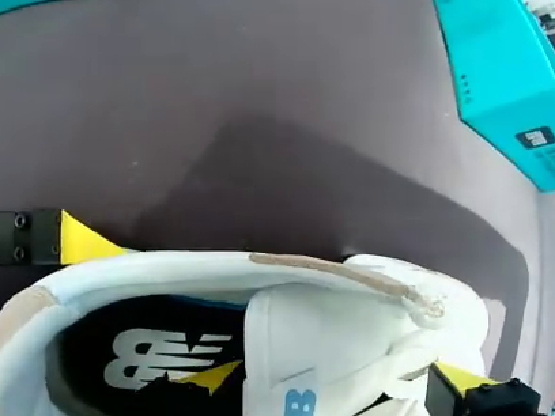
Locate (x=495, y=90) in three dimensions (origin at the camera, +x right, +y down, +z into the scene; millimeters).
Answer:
(241, -156, 246)

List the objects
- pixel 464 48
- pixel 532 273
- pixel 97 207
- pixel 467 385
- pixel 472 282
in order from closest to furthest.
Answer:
pixel 467 385 < pixel 97 207 < pixel 472 282 < pixel 464 48 < pixel 532 273

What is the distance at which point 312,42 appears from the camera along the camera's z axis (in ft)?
0.73

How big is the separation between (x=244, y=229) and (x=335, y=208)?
0.07m

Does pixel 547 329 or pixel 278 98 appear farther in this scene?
pixel 547 329

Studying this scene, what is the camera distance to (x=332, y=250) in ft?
0.63

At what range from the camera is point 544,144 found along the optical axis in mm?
269

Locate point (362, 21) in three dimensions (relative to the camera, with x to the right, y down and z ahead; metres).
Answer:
(0.077, -0.210, 0.257)

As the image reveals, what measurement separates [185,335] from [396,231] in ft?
0.58

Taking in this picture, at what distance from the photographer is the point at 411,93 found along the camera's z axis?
0.26 meters

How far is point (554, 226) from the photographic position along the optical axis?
431mm

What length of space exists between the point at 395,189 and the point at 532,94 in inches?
8.05

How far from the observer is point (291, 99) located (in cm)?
20.2

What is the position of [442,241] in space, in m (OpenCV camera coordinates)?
(0.156, 0.028, 0.239)

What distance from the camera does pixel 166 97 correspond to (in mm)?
168

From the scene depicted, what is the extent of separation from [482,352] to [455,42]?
43.1cm

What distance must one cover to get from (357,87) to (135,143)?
0.18m

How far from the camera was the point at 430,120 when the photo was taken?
266 mm

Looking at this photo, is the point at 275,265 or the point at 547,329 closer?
the point at 275,265

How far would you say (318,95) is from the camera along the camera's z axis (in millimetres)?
213

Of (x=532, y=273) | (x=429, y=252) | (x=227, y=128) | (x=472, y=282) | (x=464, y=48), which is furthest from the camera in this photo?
(x=532, y=273)

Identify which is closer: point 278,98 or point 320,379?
point 320,379
